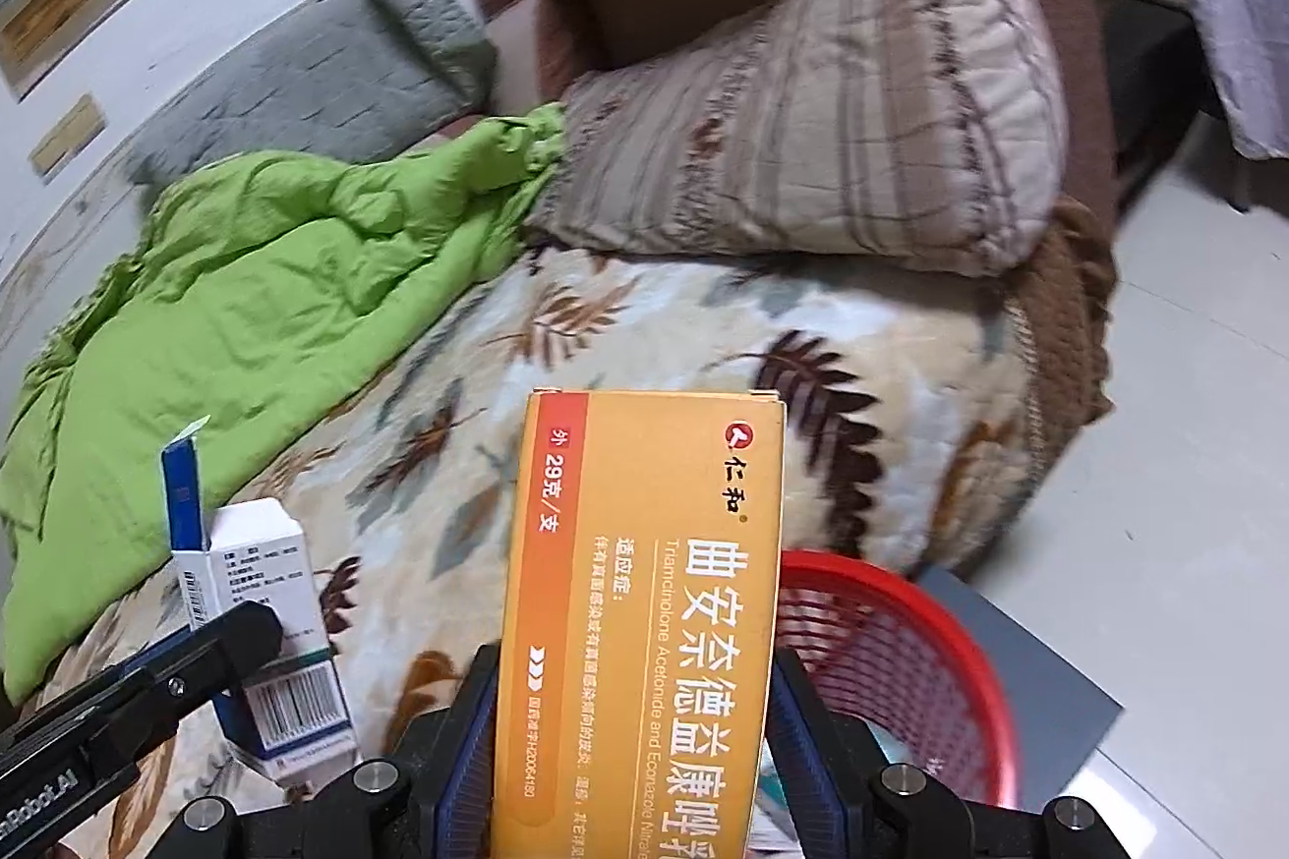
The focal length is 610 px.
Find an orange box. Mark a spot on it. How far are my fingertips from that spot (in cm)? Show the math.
Where the fingertips would meet: pixel (638, 670), depth ~ 12.9 cm
Orange box: pixel (656, 513), depth ~ 9.9 cm
Ahead = object depth - fingertip depth = 9.9 - 12.9 = -3.0 cm
Right of the fingertips ~ 0.3 cm
Down from the fingertips ~ -3.5 cm
Straight-line distance = sqrt(ahead**2 + right**2 + down**2) = sqrt((-3.0)**2 + 0.3**2 + (-3.5)**2) = 4.6 cm
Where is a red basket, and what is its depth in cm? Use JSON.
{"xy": [902, 659], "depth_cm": 24.5}
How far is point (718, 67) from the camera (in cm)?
48.6
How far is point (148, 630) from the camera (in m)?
0.550
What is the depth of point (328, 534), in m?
0.480
